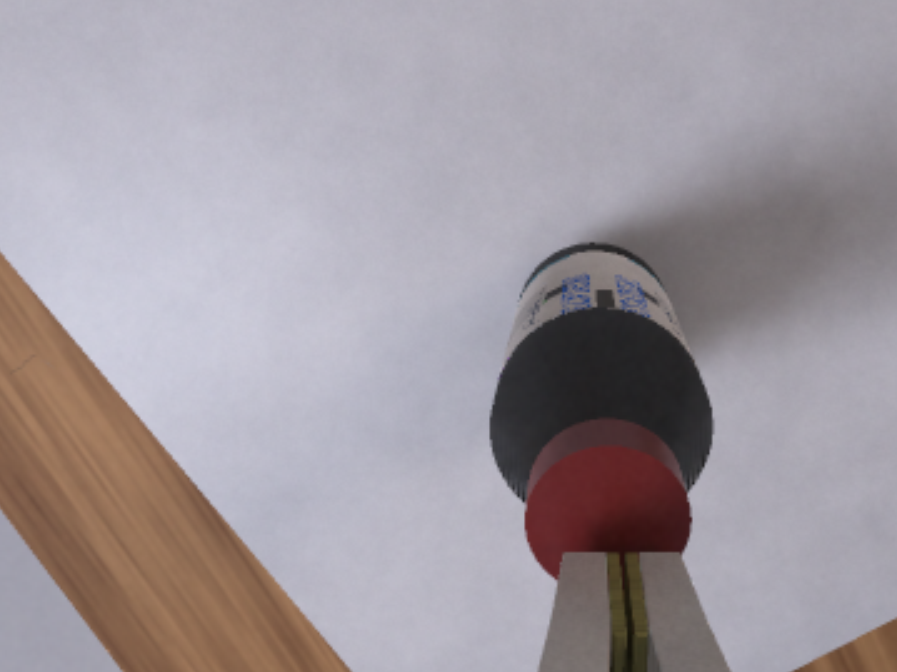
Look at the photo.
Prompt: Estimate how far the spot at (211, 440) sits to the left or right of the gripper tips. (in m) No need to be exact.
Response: 0.13 metres left

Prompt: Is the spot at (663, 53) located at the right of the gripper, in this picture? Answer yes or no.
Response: yes

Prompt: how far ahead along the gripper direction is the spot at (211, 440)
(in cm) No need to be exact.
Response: around 15 centimetres

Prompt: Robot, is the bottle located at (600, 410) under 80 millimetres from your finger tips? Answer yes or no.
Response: yes

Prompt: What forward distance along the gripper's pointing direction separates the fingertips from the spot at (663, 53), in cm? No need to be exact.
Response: around 15 centimetres

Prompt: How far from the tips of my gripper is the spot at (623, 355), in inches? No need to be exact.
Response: around 2 inches

